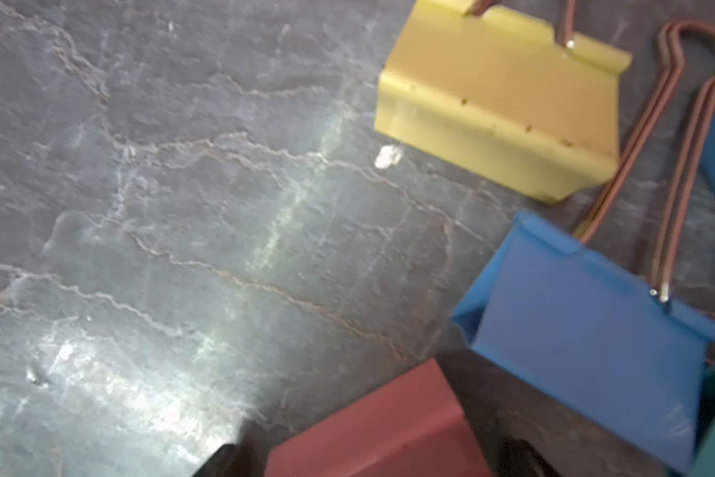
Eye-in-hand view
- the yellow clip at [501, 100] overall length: 5 centimeters
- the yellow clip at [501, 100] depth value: 8 centimeters
